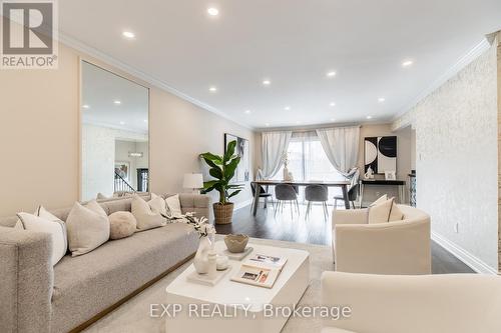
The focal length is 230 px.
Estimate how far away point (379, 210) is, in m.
2.25
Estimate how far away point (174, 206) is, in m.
3.25
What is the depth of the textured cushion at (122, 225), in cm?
240.0
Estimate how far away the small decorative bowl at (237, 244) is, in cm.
203.9
